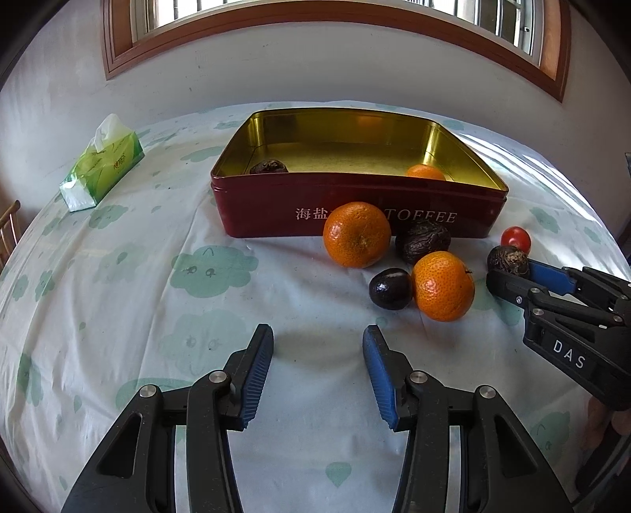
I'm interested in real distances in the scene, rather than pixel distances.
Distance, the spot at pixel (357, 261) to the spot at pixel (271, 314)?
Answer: 0.058 m
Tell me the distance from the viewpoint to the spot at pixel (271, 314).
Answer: 0.135 m
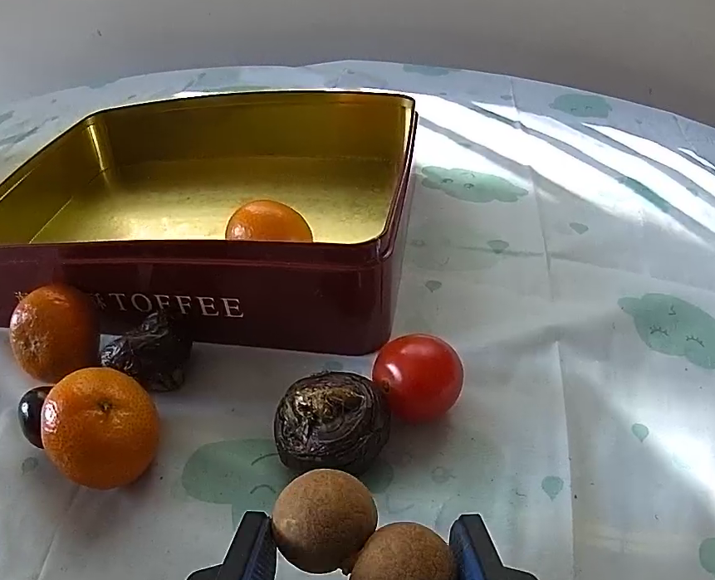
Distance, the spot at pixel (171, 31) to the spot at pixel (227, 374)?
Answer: 0.672 m
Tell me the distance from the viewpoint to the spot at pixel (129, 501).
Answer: 0.151 m
